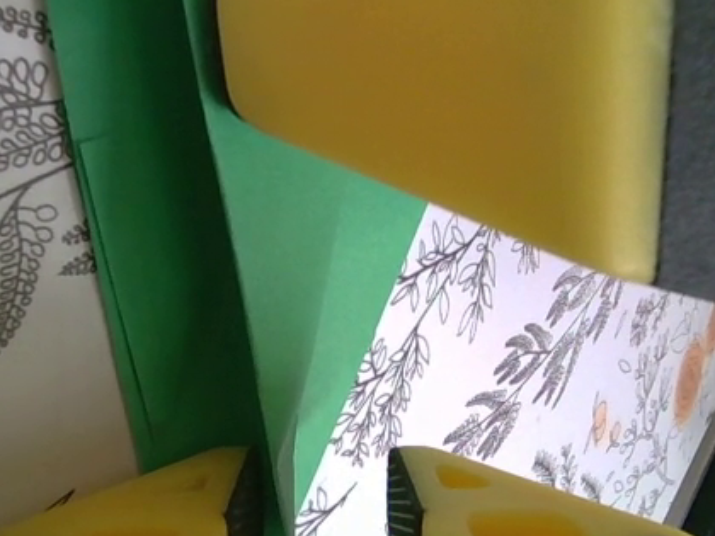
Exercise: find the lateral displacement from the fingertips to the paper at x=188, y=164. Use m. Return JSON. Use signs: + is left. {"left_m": 0.02}
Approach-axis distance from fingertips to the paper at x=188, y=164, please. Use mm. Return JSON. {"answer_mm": 10}
